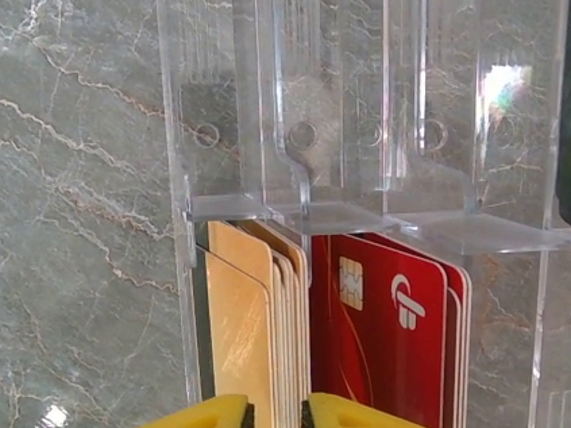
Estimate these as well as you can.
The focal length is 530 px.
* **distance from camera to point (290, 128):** 6.2 in.
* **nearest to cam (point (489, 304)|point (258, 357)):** Point (258, 357).
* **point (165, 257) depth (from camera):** 6.3 in.
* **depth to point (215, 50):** 5.9 in.
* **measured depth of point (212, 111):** 6.1 in.
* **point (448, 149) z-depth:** 6.6 in.
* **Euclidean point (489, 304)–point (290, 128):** 3.6 in.
